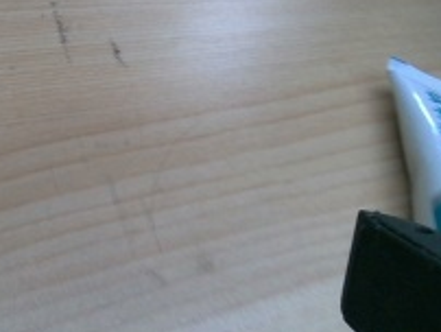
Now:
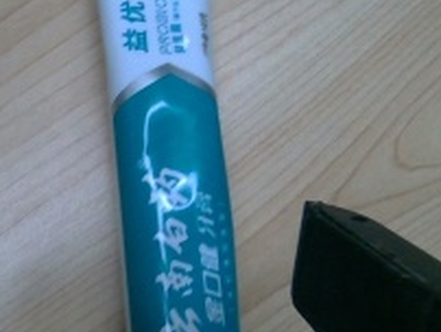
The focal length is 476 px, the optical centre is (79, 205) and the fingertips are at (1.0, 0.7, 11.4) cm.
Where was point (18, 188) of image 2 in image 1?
[304, 253]
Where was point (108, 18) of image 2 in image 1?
[423, 132]
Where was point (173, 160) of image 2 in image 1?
out of view
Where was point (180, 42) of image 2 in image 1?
out of view
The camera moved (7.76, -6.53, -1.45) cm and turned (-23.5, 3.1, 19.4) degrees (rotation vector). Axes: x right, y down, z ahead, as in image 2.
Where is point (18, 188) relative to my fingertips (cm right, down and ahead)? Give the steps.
Same point in image 1: (304, 253)
Lens distortion: small
Without the rotation = (304, 253) rotated by (23.5, -3.1, -19.4) degrees = (258, -22)
Parallax in x = 258 - 18 = 240 px
Pixels from centre = 258 - 79 = 179 px
Depth = (focal length * move right - pixels from centre * move ahead) / parallax = (476 * 7.76 - 179 * (-1.45)) / 240 = (3693.76 - (-259.55)) / 240 = 3953.31 / 240 = 16.5 cm
Right of the camera = (x - centre x) * depth / focal length = (18 - 79) * 16.5 / 476 = -2.1 cm
Down from the camera = (y - centre y) * depth / focal length = (188 - 205) * 16.5 / 476 = -0.6 cm
From the fingertips = (right, down, depth) - fingertips = (-2.1, -0.6, 16.5) - (1.0, 0.7, 11.4) = (-3.1, -1.3, 5.1) cm
If I closed now, would that point be between the fingertips? no
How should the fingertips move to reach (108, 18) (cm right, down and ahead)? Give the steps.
Same point in image 1: (423, 132)
Lens distortion: small
Without the rotation = (423, 132) rotated by (23.5, -3.1, -19.4) degrees = (369, -221)
Parallax in x = 369 - 108 = 261 px
Pixels from centre = 369 - 79 = 290 px
Depth = (focal length * move right - pixels from centre * move ahead) / parallax = (476 * 7.76 - 290 * (-1.45)) / 261 = (3693.76 - (-420.5)) / 261 = 4114.26 / 261 = 15.8 cm
Right of the camera = (x - centre x) * depth / focal length = (108 - 79) * 15.8 / 476 = 1.0 cm
Down from the camera = (y - centre y) * depth / focal length = (18 - 205) * 15.8 / 476 = -6.2 cm
From the fingertips = (right, down, depth) - fingertips = (1.0, -6.2, 15.8) - (1.0, 0.7, 11.4) = (0.0, -6.9, 4.4) cm
If I closed now, would that point be between the fingertips? no
